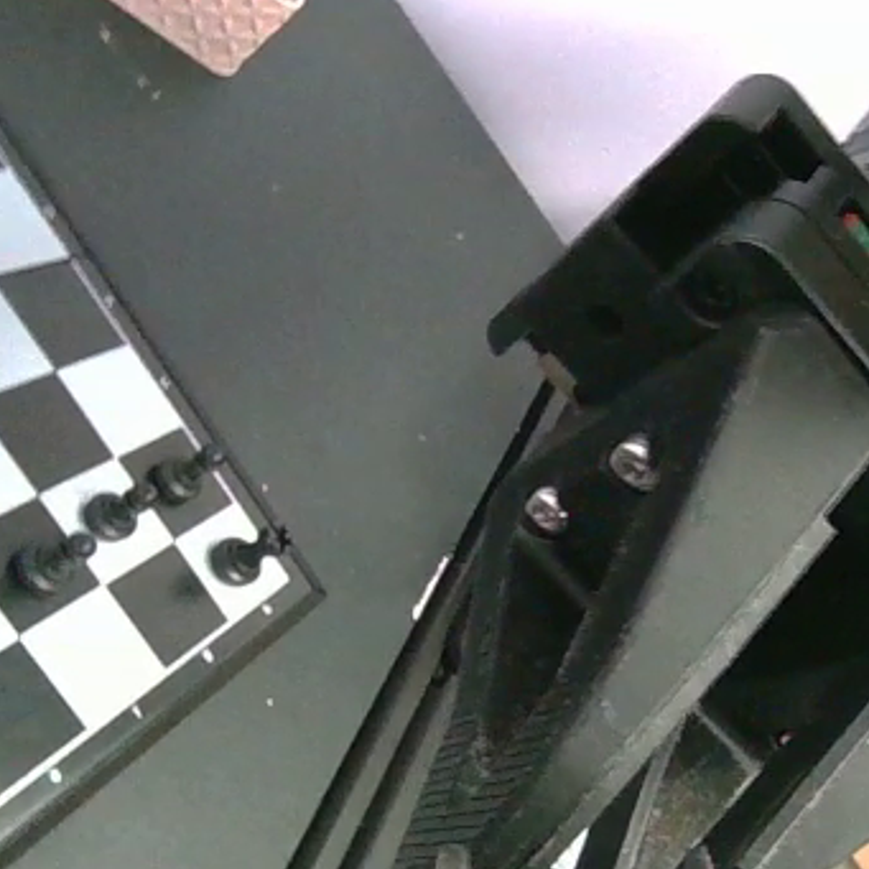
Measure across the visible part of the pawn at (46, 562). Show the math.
Physical span ≈ 2.3 cm
Opposite edges: (23, 586), (77, 532)
Apparent span = √((77 - 23)² + (586 - 532)²) = 76 px
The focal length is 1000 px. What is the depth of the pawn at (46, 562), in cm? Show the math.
Distance from the camera = focal length × physical span / apparent span = 1000 × 2.3 / 76 = 30.3 cm
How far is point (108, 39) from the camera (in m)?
0.397
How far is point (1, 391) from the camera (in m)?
0.292
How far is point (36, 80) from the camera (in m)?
0.360
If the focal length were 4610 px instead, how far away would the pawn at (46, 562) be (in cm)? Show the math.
Distance from the camera = focal length × physical span / apparent span = 4610 × 2.3 / 76 = 139.5 cm
